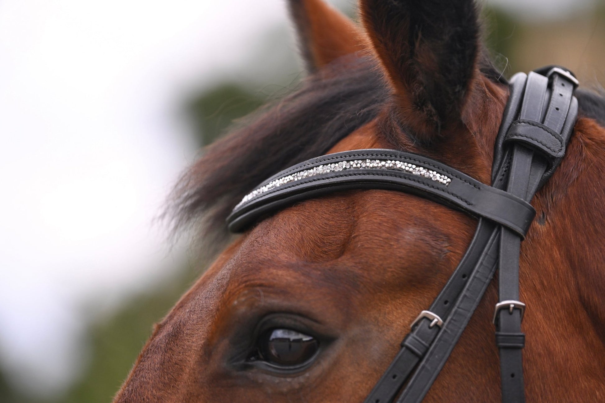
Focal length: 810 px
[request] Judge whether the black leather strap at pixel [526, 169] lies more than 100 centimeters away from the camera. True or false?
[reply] False.
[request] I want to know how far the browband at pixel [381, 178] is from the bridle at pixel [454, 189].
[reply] 5.3 centimeters.
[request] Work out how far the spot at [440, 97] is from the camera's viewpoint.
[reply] 57.0 centimeters.
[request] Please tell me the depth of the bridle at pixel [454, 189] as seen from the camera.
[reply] 56.7 centimeters.
